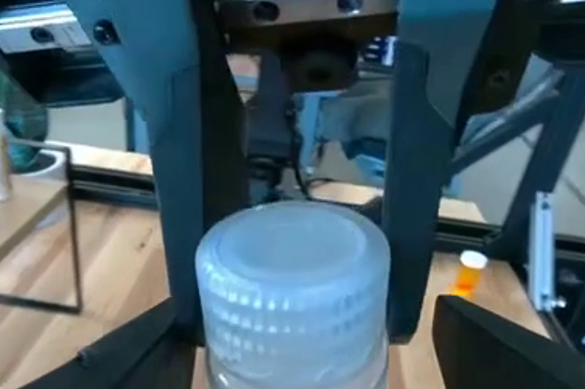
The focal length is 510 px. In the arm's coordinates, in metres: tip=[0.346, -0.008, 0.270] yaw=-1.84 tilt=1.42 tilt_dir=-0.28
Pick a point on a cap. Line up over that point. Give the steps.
Cap: pixel (293, 305)
Spot straight below the gripper: (326, 319)
Offset right in the picture: about -0.009 m
Offset up in the picture: about -0.019 m (as if seen from straight overhead; perspective puts the point's pixel above the landing spot)
Picture right, in the arm's axes = (cos(yaw), sin(yaw)) = (cos(-1.84), sin(-1.84)) = (-0.266, -0.964)
Picture up, in the arm's axes = (-sin(yaw), cos(yaw)) = (0.964, -0.266)
Move = offset right * picture right + offset up * picture up = -0.009 * (-0.266, -0.964) + (-0.019) * (0.964, -0.266) = (-0.016, 0.014) m
New position = tip + move = (0.346, -0.008) + (-0.016, 0.014) = (0.330, 0.006) m
Length of the move = sqrt((-0.016)^2 + 0.014^2) = 0.021 m
Already lined up (within 0.02 m)? 0.021 >= 0.02, so no
